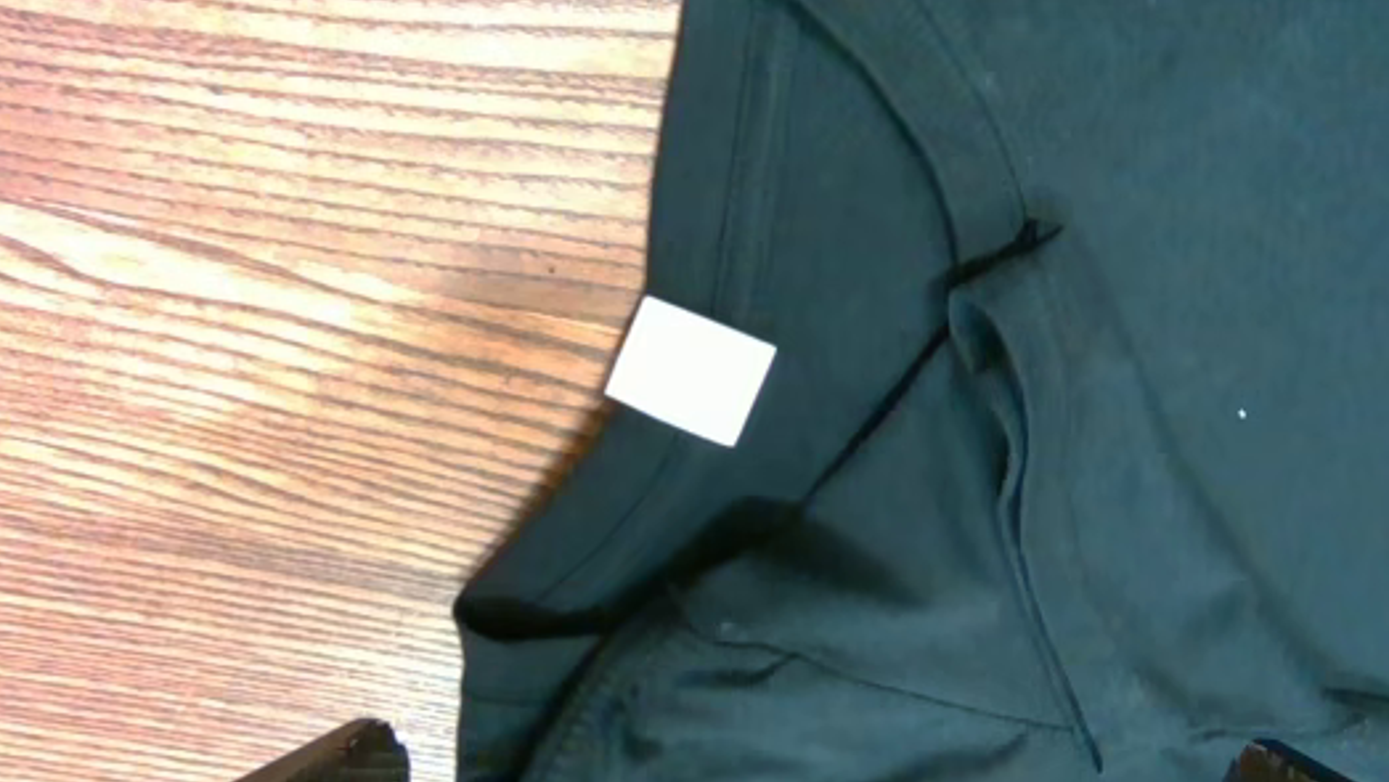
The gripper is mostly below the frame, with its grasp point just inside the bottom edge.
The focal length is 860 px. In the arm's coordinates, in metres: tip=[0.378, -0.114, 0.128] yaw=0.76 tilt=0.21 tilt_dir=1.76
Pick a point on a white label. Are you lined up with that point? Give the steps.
White label: pixel (690, 369)
Where the gripper would land: (758, 450)
Gap right in the picture ~ -0.017 m
Gap up in the picture ~ 0.022 m
Picture right, in the arm's axes = (cos(yaw), sin(yaw)) = (cos(0.76), sin(0.76)) = (0.725, 0.689)
Picture up, in the arm's axes = (-sin(yaw), cos(yaw)) = (-0.689, 0.725)
Move = gap right * picture right + gap up * picture up = -0.017 * (0.725, 0.689) + 0.022 * (-0.689, 0.725) = (-0.027, 0.004) m
Target = tip + move = (0.378, -0.114) + (-0.027, 0.004) = (0.351, -0.110) m
Distance to move = sqrt((-0.027)**2 + 0.004**2) = 0.027 m
Lined up (within 0.02 m)? 0.027 >= 0.02, so no
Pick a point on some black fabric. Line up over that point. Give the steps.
Black fabric: pixel (1183, 486)
Where the gripper would land: (758, 450)
Gap right in the picture ~ 0.118 m
Gap up in the picture ~ -0.011 m
Picture right, in the arm's axes = (cos(yaw), sin(yaw)) = (cos(0.76), sin(0.76)) = (0.725, 0.689)
Picture up, in the arm's axes = (-sin(yaw), cos(yaw)) = (-0.689, 0.725)
Move = gap right * picture right + gap up * picture up = 0.118 * (0.725, 0.689) + (-0.011) * (-0.689, 0.725) = (0.093, 0.073) m
Target = tip + move = (0.378, -0.114) + (0.093, 0.073) = (0.471, -0.041) m
Distance to move = sqrt(0.093**2 + 0.073**2) = 0.118 m
Lined up before moving (within 0.02 m)? 0.118 >= 0.02, so no
